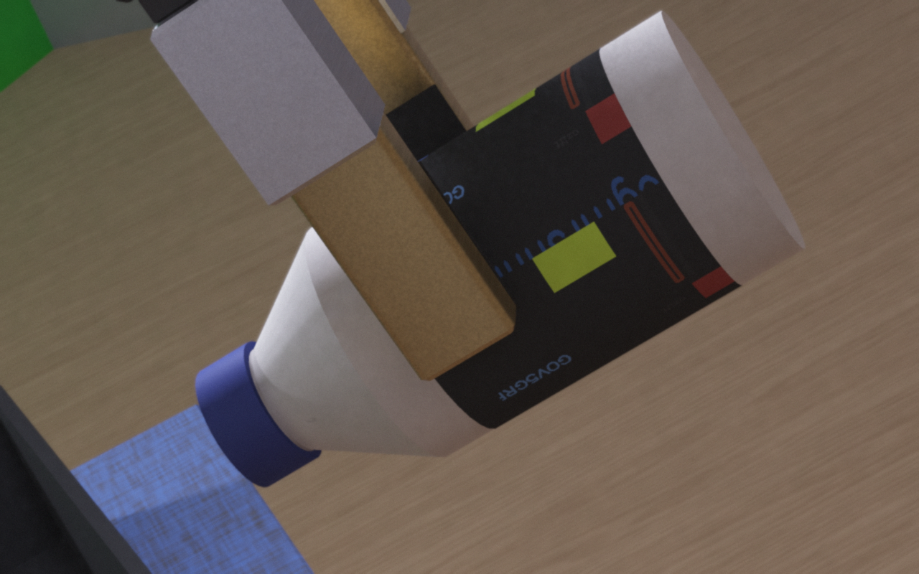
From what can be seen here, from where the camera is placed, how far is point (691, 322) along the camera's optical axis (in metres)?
2.728

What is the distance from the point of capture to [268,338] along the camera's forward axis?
0.452 m

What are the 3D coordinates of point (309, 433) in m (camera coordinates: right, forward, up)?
(-0.032, 0.451, -0.032)

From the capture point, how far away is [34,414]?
10.740 feet

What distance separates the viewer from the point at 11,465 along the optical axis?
1206 mm

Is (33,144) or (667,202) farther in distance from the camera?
(33,144)

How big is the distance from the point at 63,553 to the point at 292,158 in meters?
0.868

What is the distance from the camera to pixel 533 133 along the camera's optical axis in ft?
1.401

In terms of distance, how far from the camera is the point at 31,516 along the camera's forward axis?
1.219m

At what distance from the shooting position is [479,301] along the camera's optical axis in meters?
0.409

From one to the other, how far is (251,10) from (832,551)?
1.873 meters

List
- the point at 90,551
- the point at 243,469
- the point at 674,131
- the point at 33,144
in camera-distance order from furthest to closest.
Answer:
1. the point at 33,144
2. the point at 90,551
3. the point at 243,469
4. the point at 674,131

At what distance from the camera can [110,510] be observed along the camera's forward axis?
1.248m

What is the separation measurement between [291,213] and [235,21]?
3.249 meters

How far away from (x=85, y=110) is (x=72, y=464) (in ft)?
5.732

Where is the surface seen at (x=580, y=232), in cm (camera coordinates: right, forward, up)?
(2.4, 41.9, 1.1)

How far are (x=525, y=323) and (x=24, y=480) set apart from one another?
83.6cm

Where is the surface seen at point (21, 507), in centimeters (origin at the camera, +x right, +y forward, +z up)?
(-25.3, 121.5, -12.8)

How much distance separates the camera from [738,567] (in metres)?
2.213

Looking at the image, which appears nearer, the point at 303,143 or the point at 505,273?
the point at 303,143

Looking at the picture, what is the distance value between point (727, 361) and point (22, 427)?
161.0cm

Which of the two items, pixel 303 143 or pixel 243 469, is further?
pixel 243 469

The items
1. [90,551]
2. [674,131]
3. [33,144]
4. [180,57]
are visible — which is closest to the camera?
[180,57]
